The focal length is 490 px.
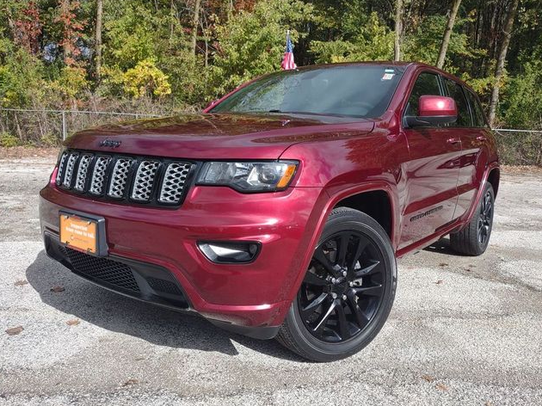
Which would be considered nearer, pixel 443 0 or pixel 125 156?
pixel 125 156

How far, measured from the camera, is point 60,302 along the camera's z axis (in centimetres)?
343

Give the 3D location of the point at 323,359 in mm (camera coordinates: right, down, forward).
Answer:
(280, 846, 2659)

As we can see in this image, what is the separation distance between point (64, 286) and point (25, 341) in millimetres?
918

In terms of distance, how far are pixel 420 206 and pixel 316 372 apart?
4.72ft

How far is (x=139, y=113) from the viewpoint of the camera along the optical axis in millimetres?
16451

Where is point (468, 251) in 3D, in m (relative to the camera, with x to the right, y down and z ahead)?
(2.00, 0.49, 4.99)

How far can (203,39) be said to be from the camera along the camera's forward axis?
2340cm

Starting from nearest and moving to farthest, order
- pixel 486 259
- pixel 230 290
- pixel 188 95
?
pixel 230 290, pixel 486 259, pixel 188 95

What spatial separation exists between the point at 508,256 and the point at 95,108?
47.0 ft

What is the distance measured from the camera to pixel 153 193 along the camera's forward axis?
240cm

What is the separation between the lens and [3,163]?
1216 cm

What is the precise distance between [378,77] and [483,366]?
2024 millimetres

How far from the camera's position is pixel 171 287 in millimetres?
2393

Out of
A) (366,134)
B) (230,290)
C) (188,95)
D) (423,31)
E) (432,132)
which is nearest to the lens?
(230,290)

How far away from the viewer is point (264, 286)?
2.26 meters

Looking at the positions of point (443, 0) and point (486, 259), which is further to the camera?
point (443, 0)

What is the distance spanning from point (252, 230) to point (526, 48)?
28.7m

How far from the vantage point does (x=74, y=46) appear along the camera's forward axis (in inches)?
952

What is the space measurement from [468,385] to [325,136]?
4.85 ft

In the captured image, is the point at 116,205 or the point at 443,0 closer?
the point at 116,205

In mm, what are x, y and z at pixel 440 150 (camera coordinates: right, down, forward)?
(1241, -382, 3628)

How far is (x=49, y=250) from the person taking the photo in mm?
3046
